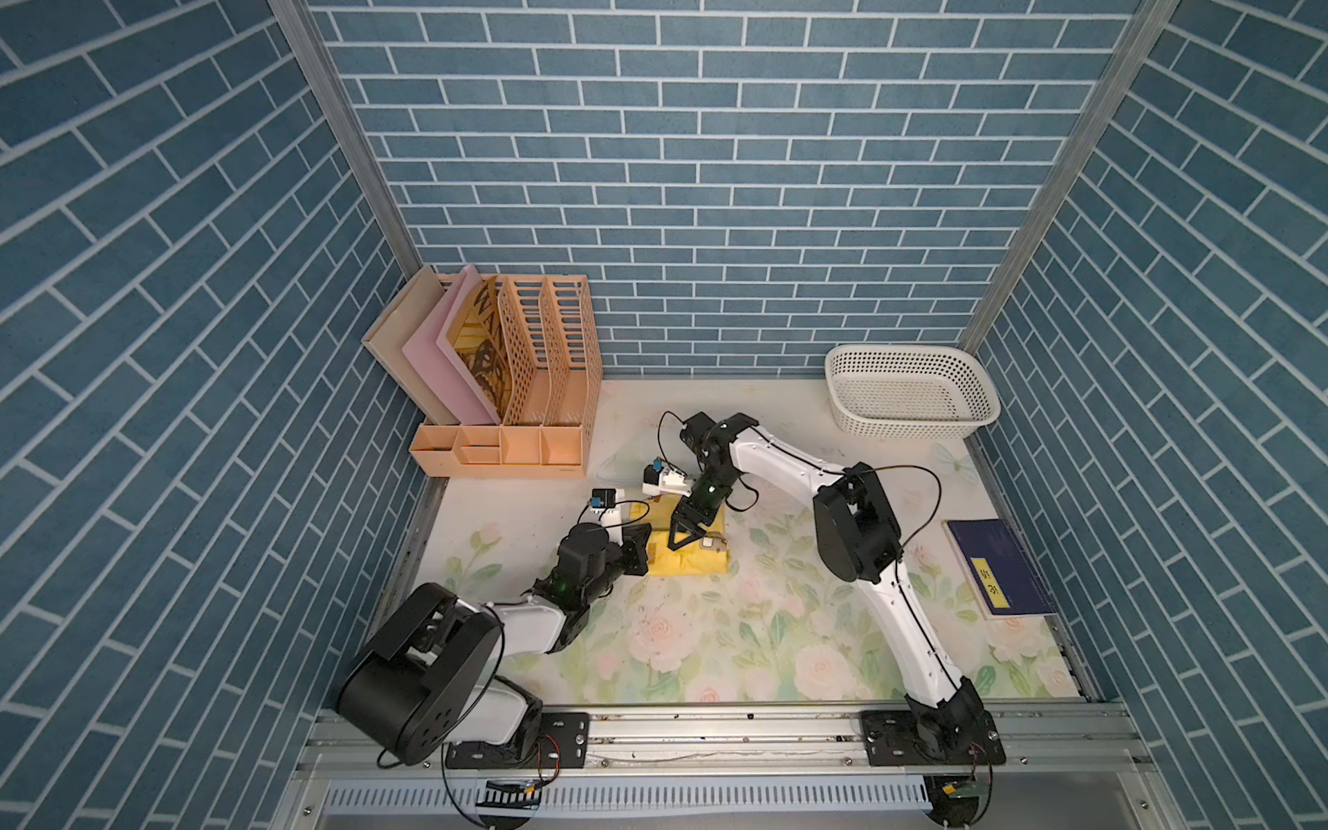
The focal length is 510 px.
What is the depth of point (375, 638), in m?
0.459
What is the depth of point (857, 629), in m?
0.862
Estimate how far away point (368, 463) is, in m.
0.885
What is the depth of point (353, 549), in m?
0.854
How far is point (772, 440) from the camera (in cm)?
72.7
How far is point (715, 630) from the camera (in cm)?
86.0
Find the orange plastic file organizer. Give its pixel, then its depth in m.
(550, 425), 1.088 m
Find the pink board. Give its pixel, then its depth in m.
(434, 351), 0.872 m
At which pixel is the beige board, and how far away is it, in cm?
(386, 339), 88.3 cm
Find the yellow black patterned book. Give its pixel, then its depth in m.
(478, 335), 1.006 m
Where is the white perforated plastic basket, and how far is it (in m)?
(877, 393), 1.200 m
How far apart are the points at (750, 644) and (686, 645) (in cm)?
10.7
